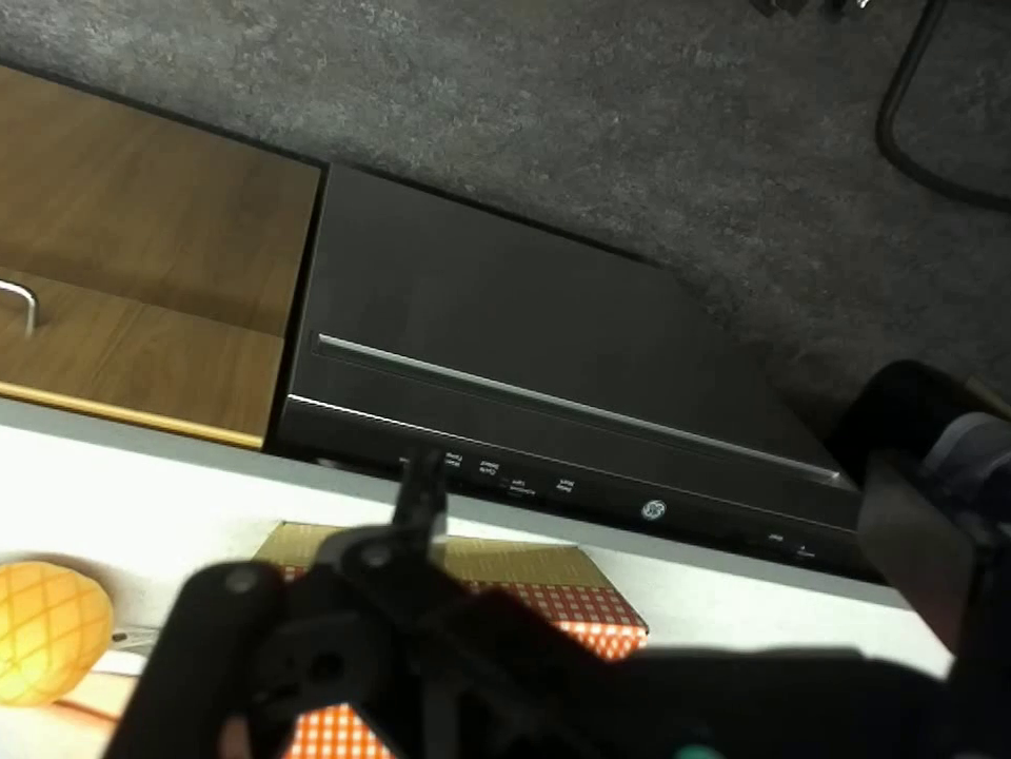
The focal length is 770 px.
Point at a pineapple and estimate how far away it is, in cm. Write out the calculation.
Location: (25, 636)
Opposite edges: (25, 562), (25, 705)
Size in pixels = 705 - 562 = 143 px
Actual size: about 8.6 cm
Distance = focal length * actual size / size in pixels = 770 * 8.6 / 143 = 46.3 cm
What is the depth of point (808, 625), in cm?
67.5
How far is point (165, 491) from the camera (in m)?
0.507
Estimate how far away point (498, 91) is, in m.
1.250
